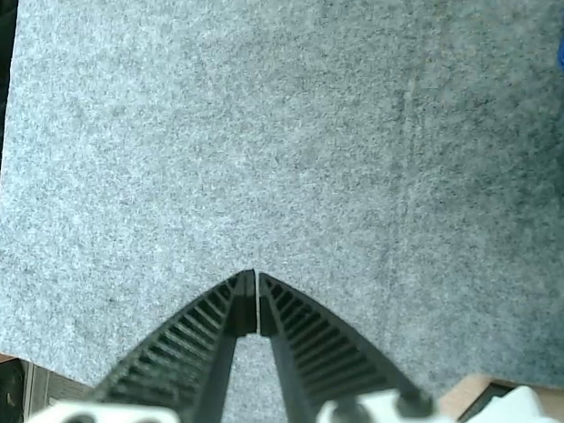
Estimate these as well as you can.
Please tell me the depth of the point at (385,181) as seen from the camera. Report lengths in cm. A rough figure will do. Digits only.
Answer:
25
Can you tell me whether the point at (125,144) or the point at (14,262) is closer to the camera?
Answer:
point at (125,144)
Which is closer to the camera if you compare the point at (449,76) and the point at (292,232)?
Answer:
point at (449,76)
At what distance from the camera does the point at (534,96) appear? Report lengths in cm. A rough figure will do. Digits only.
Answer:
22
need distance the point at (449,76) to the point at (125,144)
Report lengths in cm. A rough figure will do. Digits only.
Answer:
25
